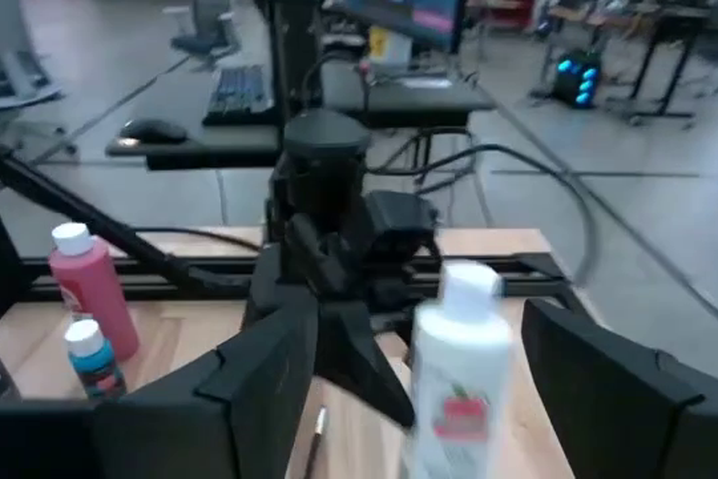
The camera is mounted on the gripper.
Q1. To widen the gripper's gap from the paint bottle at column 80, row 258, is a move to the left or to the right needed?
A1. right

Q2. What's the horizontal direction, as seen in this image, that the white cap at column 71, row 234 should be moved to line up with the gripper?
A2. right

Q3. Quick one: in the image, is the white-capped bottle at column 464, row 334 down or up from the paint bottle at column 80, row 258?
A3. down

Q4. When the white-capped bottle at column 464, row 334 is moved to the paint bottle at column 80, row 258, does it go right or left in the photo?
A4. left

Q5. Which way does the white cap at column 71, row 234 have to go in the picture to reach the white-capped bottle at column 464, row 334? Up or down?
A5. down

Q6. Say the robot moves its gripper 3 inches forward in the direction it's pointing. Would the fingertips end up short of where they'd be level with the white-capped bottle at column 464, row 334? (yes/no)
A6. yes

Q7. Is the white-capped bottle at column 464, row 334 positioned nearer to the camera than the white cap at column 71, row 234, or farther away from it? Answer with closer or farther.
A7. closer

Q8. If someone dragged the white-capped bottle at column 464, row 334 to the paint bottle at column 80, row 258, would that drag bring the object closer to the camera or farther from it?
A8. farther

